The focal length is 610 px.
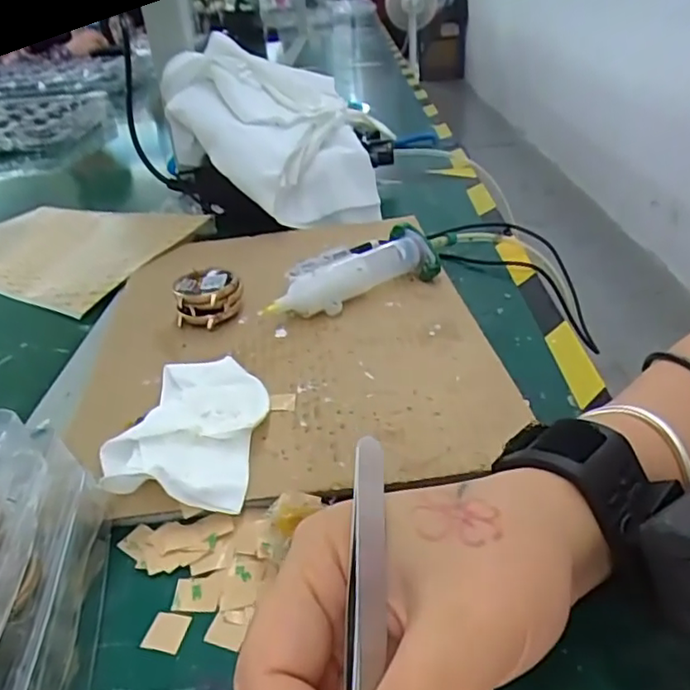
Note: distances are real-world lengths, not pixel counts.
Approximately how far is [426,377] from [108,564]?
19.0cm

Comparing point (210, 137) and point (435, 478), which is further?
point (210, 137)

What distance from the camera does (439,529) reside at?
167 mm

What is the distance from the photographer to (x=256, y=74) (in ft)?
2.029

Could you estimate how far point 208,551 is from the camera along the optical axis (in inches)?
10.56

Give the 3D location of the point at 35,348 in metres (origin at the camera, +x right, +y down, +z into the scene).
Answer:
(-0.231, 0.003, 0.454)

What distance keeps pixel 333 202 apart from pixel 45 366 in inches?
11.23

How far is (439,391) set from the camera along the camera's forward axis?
1.118ft

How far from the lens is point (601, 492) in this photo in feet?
0.649

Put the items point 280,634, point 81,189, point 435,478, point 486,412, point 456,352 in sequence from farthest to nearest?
point 81,189 > point 456,352 > point 486,412 > point 435,478 > point 280,634

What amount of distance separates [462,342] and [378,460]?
0.721 feet

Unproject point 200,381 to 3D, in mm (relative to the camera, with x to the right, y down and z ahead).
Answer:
(-83, 21, 351)

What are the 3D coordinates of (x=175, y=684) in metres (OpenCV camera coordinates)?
(-0.062, 0.125, 0.223)

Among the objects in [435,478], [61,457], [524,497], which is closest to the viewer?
[524,497]

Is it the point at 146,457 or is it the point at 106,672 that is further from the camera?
the point at 146,457

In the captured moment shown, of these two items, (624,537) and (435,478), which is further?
(435,478)

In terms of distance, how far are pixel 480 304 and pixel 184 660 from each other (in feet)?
1.004

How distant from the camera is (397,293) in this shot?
449 mm

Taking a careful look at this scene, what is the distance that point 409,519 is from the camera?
0.171 m

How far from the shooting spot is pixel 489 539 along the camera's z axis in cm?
16.4

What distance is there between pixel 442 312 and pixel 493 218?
0.187 m

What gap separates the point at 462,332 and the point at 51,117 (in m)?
1.037

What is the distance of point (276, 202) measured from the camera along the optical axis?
1.792 feet
